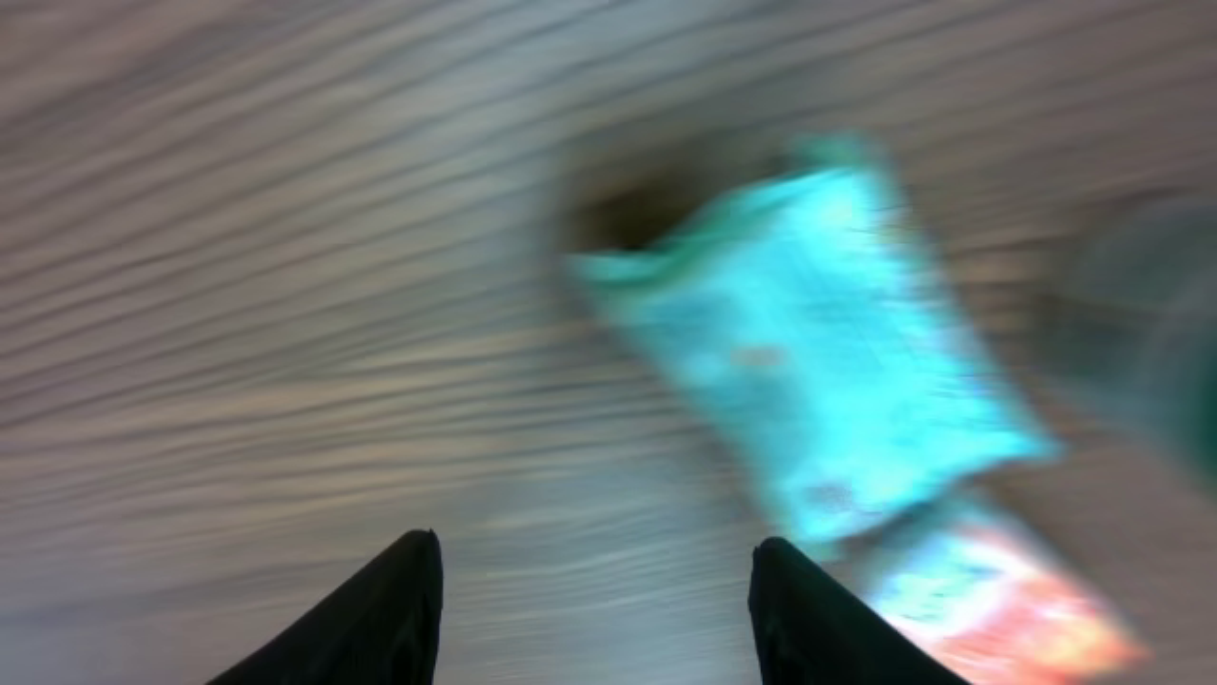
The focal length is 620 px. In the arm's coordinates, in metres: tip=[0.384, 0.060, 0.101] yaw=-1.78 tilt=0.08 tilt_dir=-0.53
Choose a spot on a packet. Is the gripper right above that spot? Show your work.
Packet: at (784, 305)
Where the gripper would land: (596, 334)
Gap right in the image: about 0.050 m
Gap up in the image: about 0.018 m
Image right, in the arm's axes = (cos(yaw), sin(yaw)) = (cos(-1.78), sin(-1.78)) = (-0.208, -0.978)
Image up, in the arm's axes = (-sin(yaw), cos(yaw)) = (0.978, -0.208)
Move = gap right * image right + gap up * image up = 0.050 * (-0.208, -0.978) + 0.018 * (0.978, -0.208) = (0.007, -0.053) m
Goal = tip + move = (0.384, 0.060) + (0.007, -0.053) = (0.391, 0.007) m
Length of the move = sqrt(0.007^2 + (-0.053)^2) = 0.053 m
Lined up (within 0.02 m)? 0.053 >= 0.02, so no
